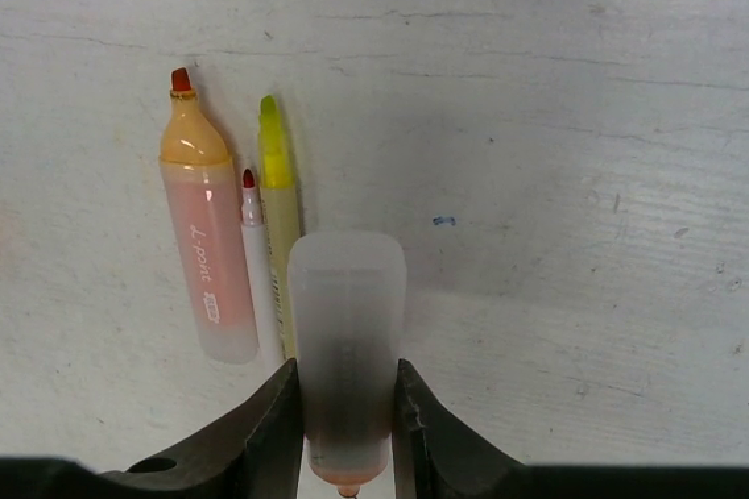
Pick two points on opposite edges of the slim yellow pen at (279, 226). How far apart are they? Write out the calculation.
Actual size ≈ 1.0 cm
Edges: (266, 228), (299, 224)
Size in the image = √((299 - 266)² + (228 - 224)²) = 33 px
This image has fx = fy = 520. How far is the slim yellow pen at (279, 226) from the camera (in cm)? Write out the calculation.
Distance from the camera = focal length · actual size / size in the image = 520 · 1.0 / 33 = 15.8 cm
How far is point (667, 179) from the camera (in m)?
0.13
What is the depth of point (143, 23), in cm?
14.9
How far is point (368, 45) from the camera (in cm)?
13.6
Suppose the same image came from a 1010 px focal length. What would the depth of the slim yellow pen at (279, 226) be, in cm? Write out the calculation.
Distance from the camera = focal length · actual size / size in the image = 1010 · 1.0 / 33 = 30.6 cm
